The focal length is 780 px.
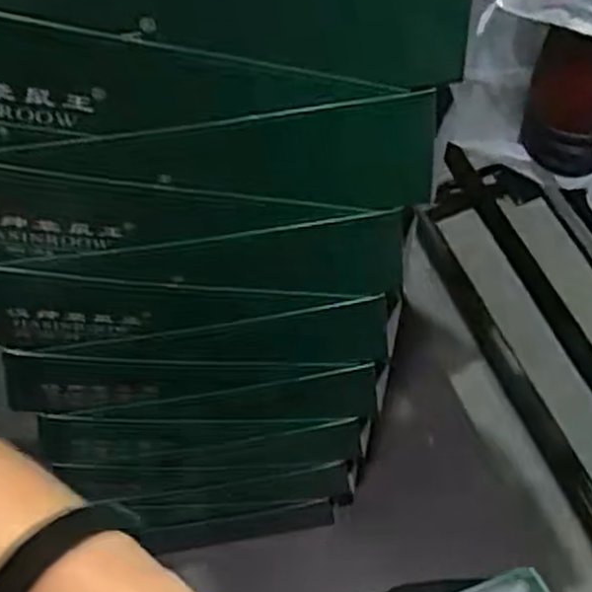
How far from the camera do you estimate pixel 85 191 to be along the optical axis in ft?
1.725

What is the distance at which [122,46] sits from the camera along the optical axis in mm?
444

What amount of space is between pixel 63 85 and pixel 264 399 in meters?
0.386

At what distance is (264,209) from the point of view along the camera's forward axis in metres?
0.555

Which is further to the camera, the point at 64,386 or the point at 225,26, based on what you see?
the point at 64,386

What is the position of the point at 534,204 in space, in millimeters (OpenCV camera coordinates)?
(408, -156, 1317)

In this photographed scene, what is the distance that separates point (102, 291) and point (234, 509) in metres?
0.463

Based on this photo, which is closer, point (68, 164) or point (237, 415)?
point (68, 164)

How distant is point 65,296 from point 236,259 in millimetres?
132

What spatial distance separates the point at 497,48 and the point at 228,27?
11.47 inches

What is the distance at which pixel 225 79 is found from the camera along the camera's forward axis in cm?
46.3

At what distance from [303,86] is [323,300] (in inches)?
8.61

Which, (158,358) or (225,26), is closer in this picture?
(225,26)

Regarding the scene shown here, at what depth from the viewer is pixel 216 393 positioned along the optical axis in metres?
0.747

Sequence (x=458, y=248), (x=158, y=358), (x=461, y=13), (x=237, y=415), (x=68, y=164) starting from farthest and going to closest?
(x=458, y=248), (x=237, y=415), (x=158, y=358), (x=68, y=164), (x=461, y=13)

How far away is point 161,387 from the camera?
73.0cm

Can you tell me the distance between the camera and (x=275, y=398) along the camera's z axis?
0.766 m

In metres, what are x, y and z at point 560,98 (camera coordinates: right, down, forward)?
(0.203, -0.151, 0.590)

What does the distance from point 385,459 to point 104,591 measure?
0.796 metres

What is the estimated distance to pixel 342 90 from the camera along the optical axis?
48.3cm

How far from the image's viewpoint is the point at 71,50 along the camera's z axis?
17.52 inches

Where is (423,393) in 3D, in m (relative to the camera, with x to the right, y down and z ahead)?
(0.190, 0.144, 1.139)

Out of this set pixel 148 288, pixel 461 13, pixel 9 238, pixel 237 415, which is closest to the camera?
pixel 461 13
